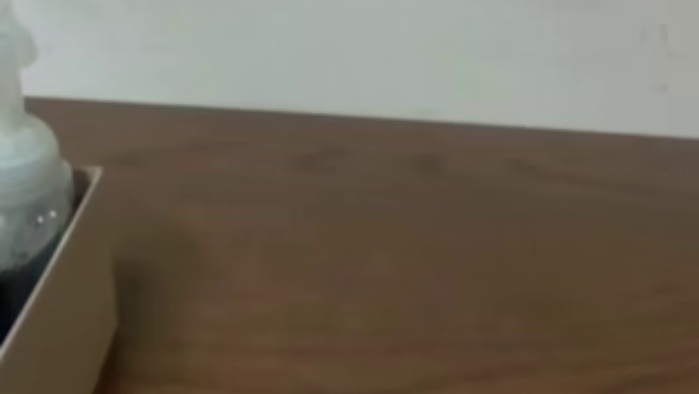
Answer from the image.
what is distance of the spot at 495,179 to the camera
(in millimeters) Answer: 546
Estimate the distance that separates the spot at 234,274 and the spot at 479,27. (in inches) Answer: 11.9
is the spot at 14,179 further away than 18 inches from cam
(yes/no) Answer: no
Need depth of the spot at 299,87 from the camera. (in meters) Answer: 0.609
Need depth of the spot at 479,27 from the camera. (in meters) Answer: 0.587
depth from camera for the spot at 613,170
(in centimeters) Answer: 57.4
